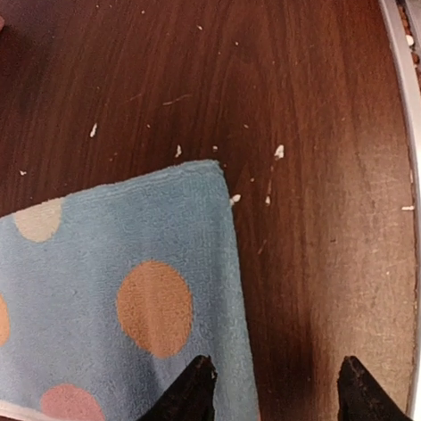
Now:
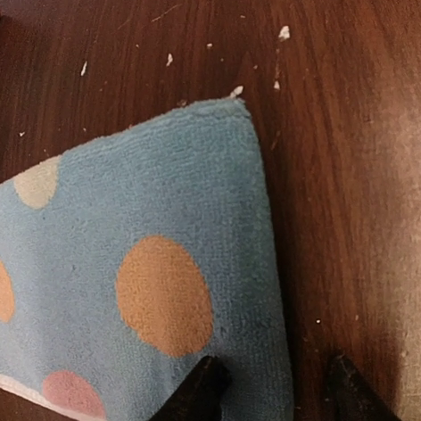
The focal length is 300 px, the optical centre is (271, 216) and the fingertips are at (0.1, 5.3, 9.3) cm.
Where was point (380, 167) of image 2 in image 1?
[337, 277]
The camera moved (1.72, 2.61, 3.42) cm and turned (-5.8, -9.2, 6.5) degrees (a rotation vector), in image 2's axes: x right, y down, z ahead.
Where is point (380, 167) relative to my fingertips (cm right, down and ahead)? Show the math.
In image 1: (337, 277)
Lens distortion: small
Without the rotation = (337, 277) rotated by (5.8, 9.2, -6.5) degrees = (394, 237)
Shift in y = 237 - 167 = 70 px
Pixels from centre = 237 - 216 = 21 px
Depth = (focal length * move down - pixels from centre * move ahead) / shift = (300 * 2.61 - 21 * 3.42) / 70 = (783 - 71.82) / 70 = 711.18 / 70 = 10.2 cm
Right of the camera: about 3.9 cm
Down from the camera: about -1.8 cm
Offset = (right, down, depth) - fingertips = (3.9, -1.8, 10.2) - (0.1, 5.3, 9.3) = (3.8, -7.1, 0.9) cm
Between the fingers? no
